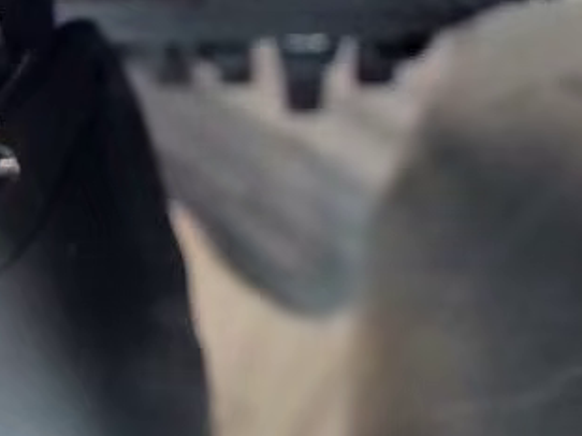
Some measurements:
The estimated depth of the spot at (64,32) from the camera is 6 centimeters.
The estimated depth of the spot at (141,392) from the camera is 7 centimeters.
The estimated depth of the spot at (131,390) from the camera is 7 centimeters.
